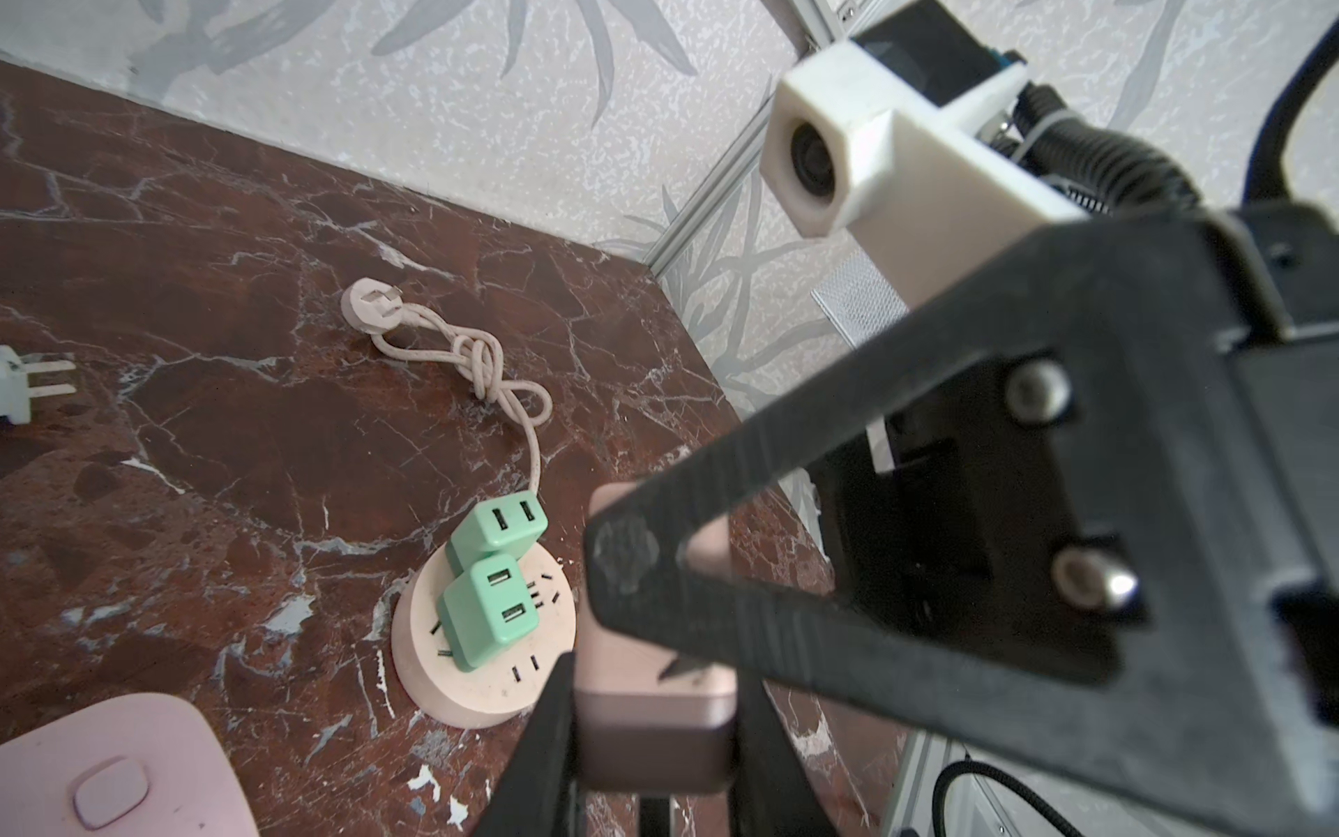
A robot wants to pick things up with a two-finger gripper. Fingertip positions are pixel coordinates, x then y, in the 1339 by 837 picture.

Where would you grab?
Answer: [[446, 395], [508, 369]]

